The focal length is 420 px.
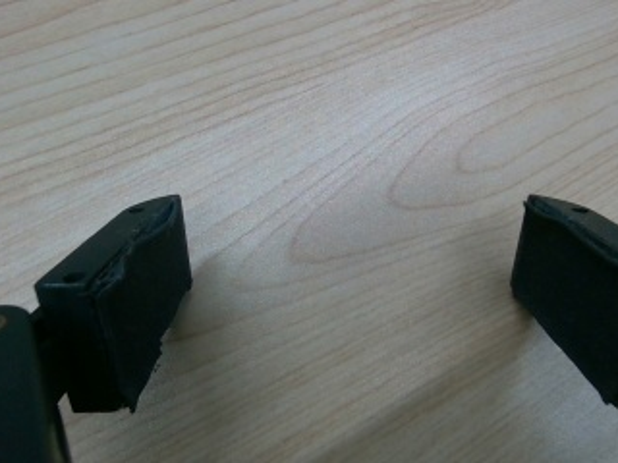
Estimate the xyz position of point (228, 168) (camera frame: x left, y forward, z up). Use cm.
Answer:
(2.2, 11.5, 1.7)

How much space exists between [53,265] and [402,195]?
0.090 metres

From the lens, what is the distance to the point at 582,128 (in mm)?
117

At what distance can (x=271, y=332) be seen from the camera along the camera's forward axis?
96 mm

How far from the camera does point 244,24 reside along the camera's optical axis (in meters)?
0.139

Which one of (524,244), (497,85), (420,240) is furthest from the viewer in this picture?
(497,85)

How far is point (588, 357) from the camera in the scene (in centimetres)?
6.8

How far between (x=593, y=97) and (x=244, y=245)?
11.2 cm

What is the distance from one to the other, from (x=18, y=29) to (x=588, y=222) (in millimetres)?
172

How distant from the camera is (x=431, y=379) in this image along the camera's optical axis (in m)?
0.090

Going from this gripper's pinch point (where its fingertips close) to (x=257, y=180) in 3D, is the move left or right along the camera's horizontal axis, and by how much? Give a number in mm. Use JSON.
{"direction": "left", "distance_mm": 28}

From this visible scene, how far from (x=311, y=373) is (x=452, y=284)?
1.55 inches

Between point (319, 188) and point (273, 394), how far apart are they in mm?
52

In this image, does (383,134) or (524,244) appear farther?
(383,134)

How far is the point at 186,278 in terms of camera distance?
0.097 m

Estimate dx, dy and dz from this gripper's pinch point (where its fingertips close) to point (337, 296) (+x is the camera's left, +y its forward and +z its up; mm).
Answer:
(7, -12, -13)

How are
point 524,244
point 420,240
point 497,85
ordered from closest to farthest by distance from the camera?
1. point 524,244
2. point 420,240
3. point 497,85

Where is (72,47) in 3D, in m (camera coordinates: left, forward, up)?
(0.076, 0.136, 0.059)

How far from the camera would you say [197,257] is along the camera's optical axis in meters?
0.105

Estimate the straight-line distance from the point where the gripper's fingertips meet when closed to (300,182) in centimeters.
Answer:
2.2

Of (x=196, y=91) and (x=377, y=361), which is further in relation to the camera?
(x=196, y=91)

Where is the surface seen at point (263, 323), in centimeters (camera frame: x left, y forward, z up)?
(1.0, 9.7, -2.1)

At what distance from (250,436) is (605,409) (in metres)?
0.076

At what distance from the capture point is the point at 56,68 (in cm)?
13.3

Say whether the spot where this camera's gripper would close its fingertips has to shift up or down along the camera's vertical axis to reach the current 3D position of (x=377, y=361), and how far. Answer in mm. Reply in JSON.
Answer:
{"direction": "down", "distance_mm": 27}

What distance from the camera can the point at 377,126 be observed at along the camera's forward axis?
119mm

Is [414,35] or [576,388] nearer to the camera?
[576,388]
